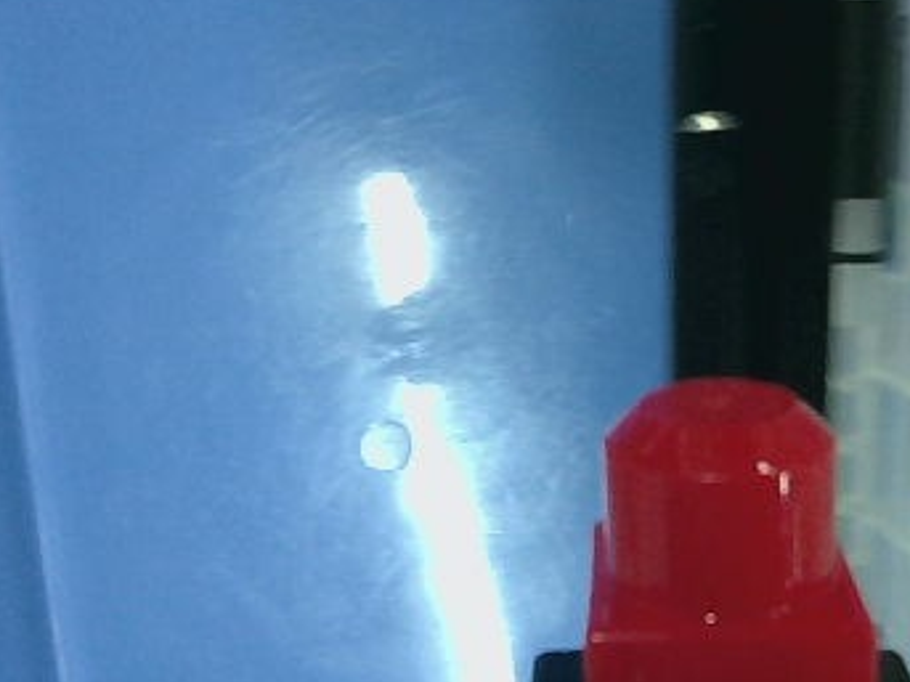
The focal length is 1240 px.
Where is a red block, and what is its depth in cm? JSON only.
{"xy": [720, 648], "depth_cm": 12.8}
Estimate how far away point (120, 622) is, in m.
0.394
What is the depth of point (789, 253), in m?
0.226
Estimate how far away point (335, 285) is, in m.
0.374
